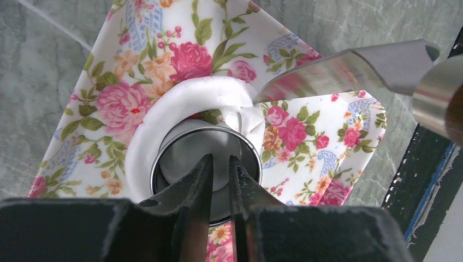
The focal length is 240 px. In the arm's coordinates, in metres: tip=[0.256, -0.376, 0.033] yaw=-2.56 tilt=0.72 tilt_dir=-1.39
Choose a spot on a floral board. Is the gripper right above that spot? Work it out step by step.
Floral board: pixel (180, 54)
Where the gripper would land: (216, 154)
Error right in the image ~ -0.022 m
Error up in the image ~ 0.063 m
Image right, in the arm's axes = (cos(yaw), sin(yaw)) = (cos(-2.56), sin(-2.56)) = (-0.836, -0.549)
Image up, in the arm's axes = (-sin(yaw), cos(yaw)) = (0.549, -0.836)
Move = error right * image right + error up * image up = -0.022 * (-0.836, -0.549) + 0.063 * (0.549, -0.836) = (0.053, -0.041) m
Target = tip + move = (0.256, -0.376) + (0.053, -0.041) = (0.309, -0.417) m
Length of the move = sqrt(0.053**2 + (-0.041)**2) = 0.067 m
Lined up (within 0.02 m)? 0.067 >= 0.02, so no
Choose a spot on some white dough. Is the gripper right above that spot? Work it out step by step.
White dough: pixel (153, 131)
Where the gripper would land: (216, 154)
Error right in the image ~ -0.041 m
Error up in the image ~ 0.018 m
Image right, in the arm's axes = (cos(yaw), sin(yaw)) = (cos(-2.56), sin(-2.56)) = (-0.836, -0.549)
Image up, in the arm's axes = (-sin(yaw), cos(yaw)) = (0.549, -0.836)
Move = error right * image right + error up * image up = -0.041 * (-0.836, -0.549) + 0.018 * (0.549, -0.836) = (0.044, 0.007) m
Target = tip + move = (0.256, -0.376) + (0.044, 0.007) = (0.300, -0.369) m
Length of the move = sqrt(0.044**2 + 0.007**2) = 0.045 m
Lined up (within 0.02 m)? 0.045 >= 0.02, so no
